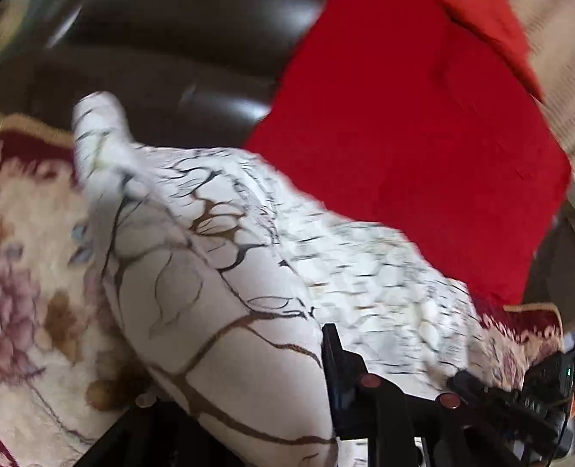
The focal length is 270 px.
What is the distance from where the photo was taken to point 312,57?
14.72 inches

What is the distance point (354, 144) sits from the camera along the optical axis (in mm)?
425

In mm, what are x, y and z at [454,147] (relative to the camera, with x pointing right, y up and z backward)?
(348, 194, -459)

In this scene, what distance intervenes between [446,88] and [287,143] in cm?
36.7

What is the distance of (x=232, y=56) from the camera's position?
383mm

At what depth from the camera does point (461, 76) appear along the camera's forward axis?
0.41 metres

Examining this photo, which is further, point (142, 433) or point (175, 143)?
point (175, 143)

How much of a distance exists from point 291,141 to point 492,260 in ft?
1.89

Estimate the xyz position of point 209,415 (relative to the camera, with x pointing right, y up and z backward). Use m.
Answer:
(-0.022, -0.049, -0.057)

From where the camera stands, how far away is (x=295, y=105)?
40.0 centimetres

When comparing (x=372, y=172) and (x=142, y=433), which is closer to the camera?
(x=142, y=433)

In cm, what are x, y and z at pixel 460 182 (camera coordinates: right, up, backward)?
(37.0, 12.1, -48.1)

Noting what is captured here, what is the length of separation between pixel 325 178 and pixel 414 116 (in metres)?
0.22

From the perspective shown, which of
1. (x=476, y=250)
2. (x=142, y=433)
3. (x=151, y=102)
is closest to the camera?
(x=142, y=433)

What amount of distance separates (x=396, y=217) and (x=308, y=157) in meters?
0.21

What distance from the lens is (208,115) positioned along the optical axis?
386mm

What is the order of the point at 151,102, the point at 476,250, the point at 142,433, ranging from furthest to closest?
the point at 476,250, the point at 151,102, the point at 142,433

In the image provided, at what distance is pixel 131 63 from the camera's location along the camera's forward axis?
0.34m

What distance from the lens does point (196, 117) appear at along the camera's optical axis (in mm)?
384

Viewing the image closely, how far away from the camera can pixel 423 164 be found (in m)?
0.46

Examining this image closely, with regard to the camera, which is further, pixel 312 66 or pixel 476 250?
pixel 476 250

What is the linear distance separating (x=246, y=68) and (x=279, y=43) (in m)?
0.07

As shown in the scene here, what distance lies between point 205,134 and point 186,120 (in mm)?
43
